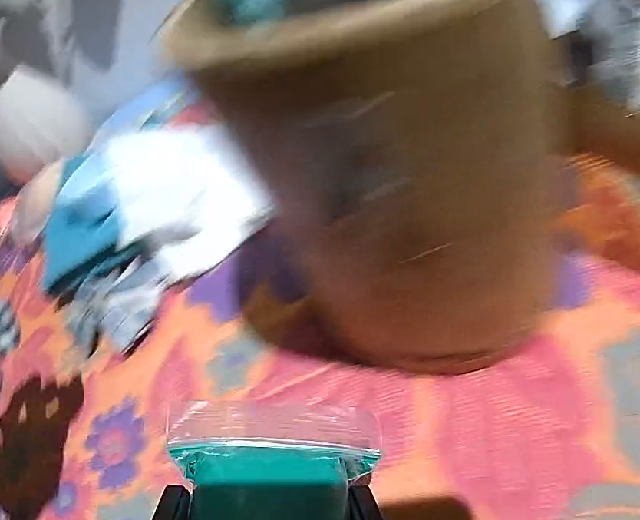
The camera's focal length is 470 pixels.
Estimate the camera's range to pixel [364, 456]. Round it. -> 11 cm
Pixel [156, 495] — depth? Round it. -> 16 cm
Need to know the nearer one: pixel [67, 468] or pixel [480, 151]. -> pixel [480, 151]
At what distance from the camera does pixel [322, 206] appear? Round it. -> 11 cm
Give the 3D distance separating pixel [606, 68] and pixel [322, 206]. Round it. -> 14 cm
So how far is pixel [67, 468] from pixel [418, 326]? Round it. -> 17 cm
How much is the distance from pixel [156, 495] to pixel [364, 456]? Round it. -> 10 cm
